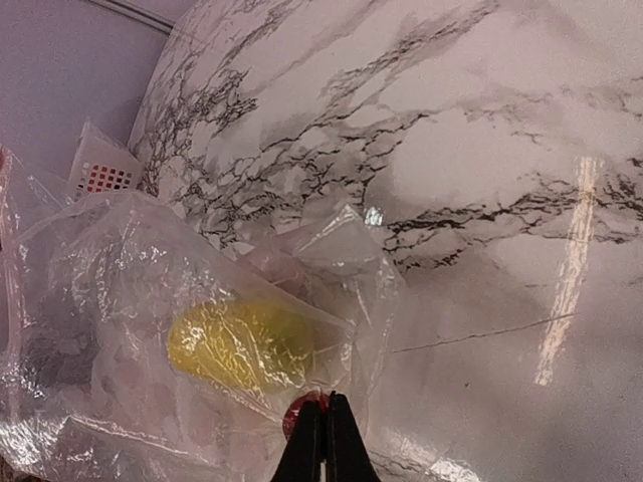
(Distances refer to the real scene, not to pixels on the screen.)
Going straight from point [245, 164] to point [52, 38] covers 751 mm.
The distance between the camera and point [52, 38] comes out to 548 mm.
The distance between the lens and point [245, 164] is 243 mm.
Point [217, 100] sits 315 mm from the camera.
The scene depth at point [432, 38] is 143 mm.
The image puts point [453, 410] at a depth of 106 mm.
